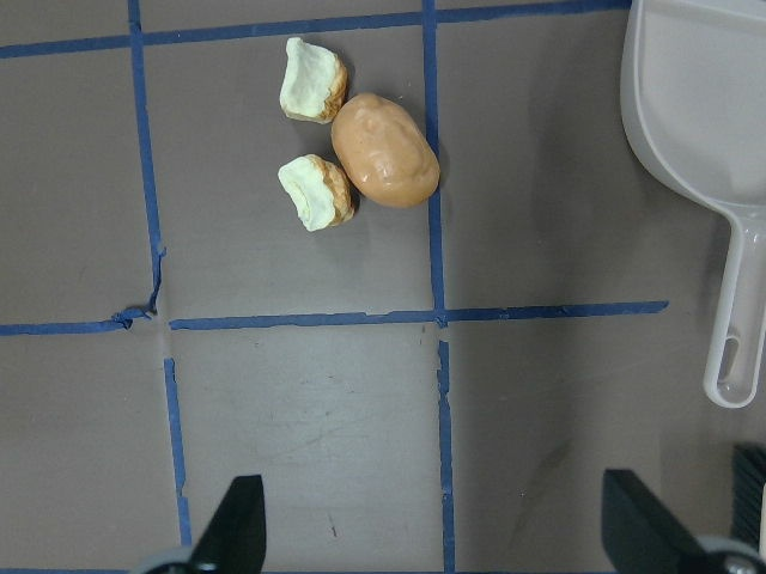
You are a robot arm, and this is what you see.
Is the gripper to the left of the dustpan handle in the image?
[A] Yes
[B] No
[A] Yes
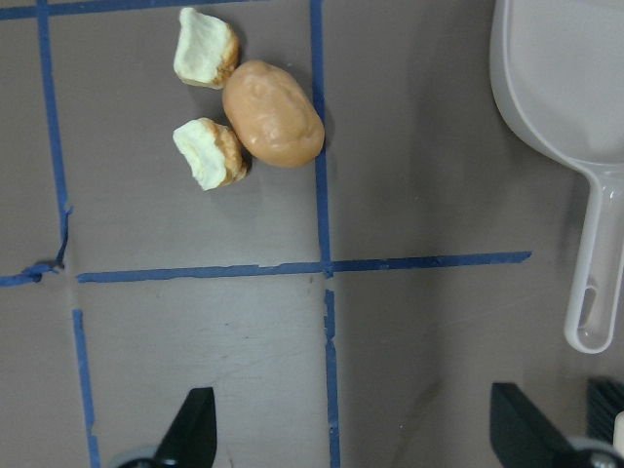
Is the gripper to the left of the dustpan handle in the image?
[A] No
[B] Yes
[B] Yes
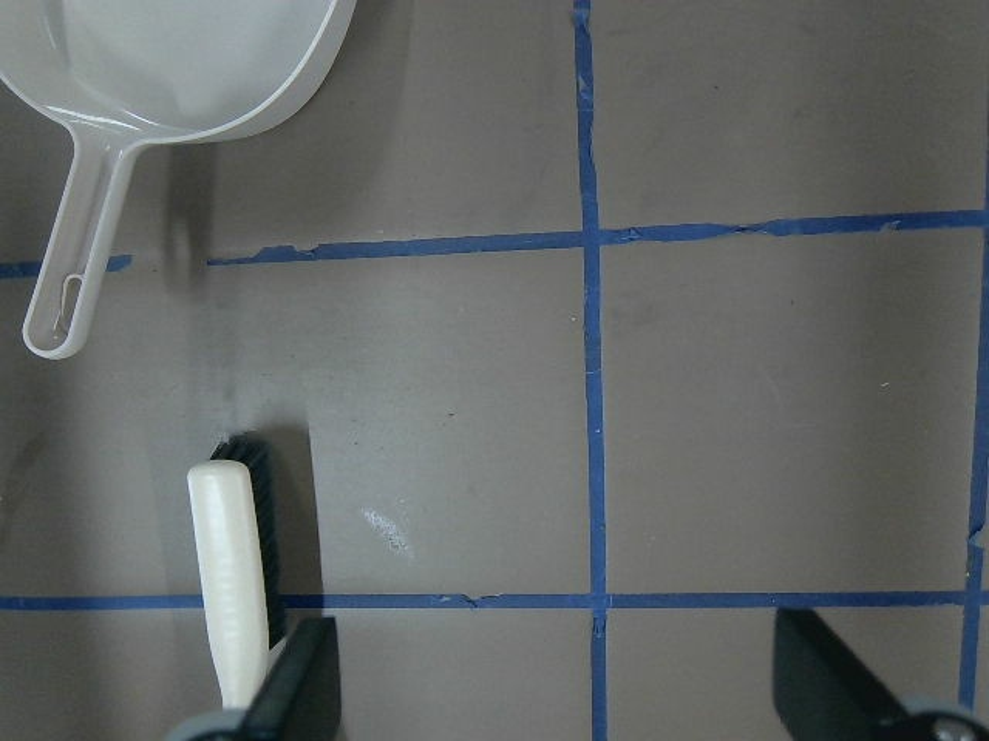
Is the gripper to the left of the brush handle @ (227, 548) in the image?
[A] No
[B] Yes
[A] No
